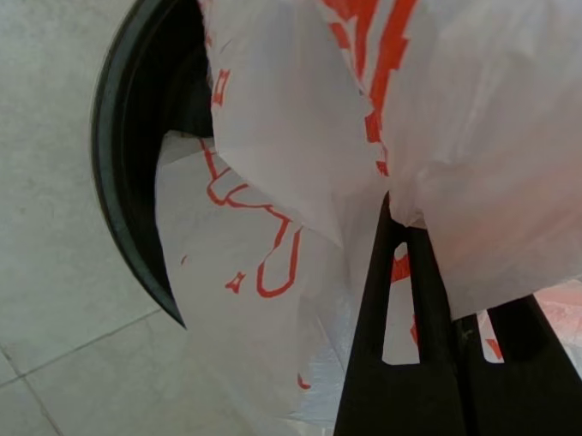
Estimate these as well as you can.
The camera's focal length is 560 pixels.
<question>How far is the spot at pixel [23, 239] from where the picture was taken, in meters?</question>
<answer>~0.538 m.</answer>
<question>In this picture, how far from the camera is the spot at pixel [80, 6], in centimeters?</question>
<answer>~51.0 cm.</answer>
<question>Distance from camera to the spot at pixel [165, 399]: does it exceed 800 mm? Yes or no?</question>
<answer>No.</answer>
